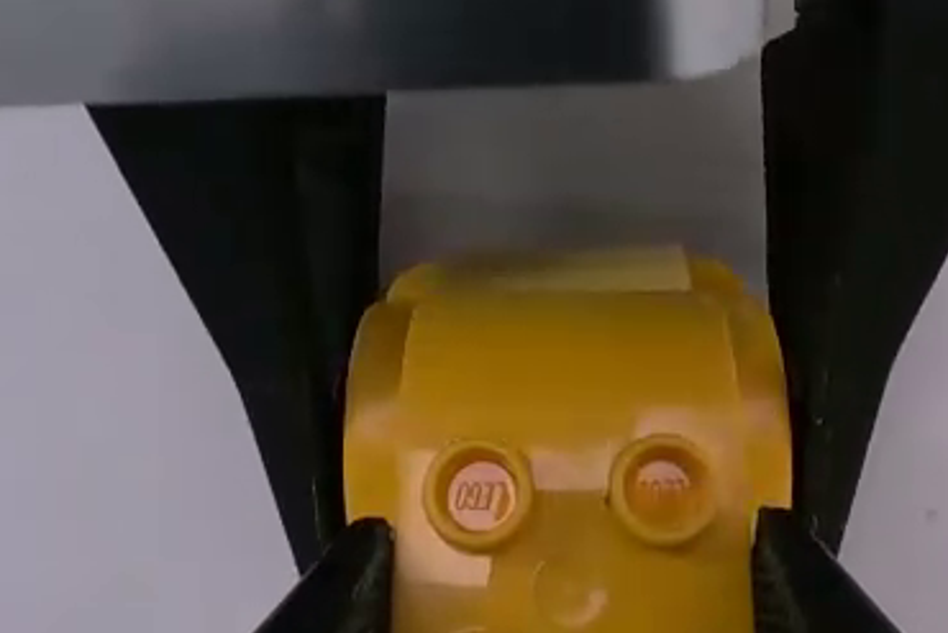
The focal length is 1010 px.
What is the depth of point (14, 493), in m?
0.147
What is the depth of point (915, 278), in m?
0.110
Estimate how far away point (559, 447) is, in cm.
9.1
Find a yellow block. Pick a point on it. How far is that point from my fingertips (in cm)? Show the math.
Where the fingertips would meet: at (579, 572), depth ≈ 9.5 cm
Yellow block: at (572, 434), depth ≈ 9.1 cm
Forward = object depth − fingertip depth = 9.1 − 9.5 = -0.4 cm
Right of the fingertips ≈ -0.1 cm
Down from the fingertips ≈ -1.4 cm
Total distance = √(forward² + right² + down²) = √((-0.4)² + (-0.1)² + (-1.4)²) = 1.5 cm
